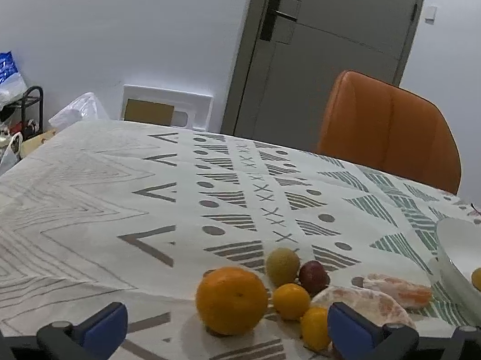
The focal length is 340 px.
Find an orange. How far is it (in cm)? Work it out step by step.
Position in the image: (231, 297)
Endpoints: (195, 300), (267, 300)
Size in the image = 267 − 195 = 72 px
Real size ≈ 4.2 cm
Distance = focal length × real size / size in the image = 340 × 4.2 / 72 = 19.8 cm
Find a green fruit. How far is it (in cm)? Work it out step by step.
Position in the image: (281, 264)
Endpoints: (265, 271), (299, 260)
Size in the image = √((299 − 265)² + (271 − 260)²) = 36 px
Real size ≈ 2.7 cm
Distance = focal length × real size / size in the image = 340 × 2.7 / 36 = 25.5 cm
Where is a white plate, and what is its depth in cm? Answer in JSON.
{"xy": [467, 248], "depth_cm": 33.8}
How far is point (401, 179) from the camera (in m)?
0.55
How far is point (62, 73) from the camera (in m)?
1.47
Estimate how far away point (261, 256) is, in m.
0.26
